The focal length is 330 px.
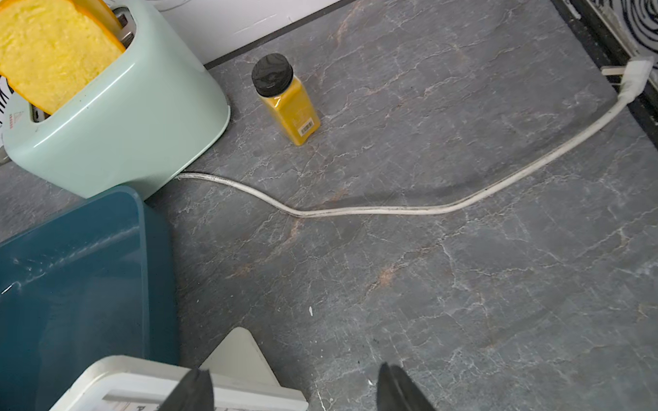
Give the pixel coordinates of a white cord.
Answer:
(367,211)

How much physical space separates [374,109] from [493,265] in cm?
20.7

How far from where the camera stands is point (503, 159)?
1.146 ft

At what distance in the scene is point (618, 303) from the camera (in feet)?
0.95

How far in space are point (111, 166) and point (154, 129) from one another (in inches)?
2.68

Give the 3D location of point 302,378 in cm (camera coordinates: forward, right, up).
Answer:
(32.7, -2.8, -16.0)

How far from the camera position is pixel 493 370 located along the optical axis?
0.29 meters

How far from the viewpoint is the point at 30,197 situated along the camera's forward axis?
53.2cm

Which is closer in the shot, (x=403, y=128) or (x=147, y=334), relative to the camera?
(x=147, y=334)

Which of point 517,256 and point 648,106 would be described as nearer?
point 517,256

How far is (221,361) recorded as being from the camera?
0.35m

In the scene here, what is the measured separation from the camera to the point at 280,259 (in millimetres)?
374

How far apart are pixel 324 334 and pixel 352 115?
0.24m

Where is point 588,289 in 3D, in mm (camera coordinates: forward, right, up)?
(297, 211, -64)

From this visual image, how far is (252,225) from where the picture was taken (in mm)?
397

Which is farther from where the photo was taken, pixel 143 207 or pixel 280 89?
pixel 143 207

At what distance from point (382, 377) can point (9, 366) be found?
586mm

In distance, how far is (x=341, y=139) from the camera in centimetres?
40.4
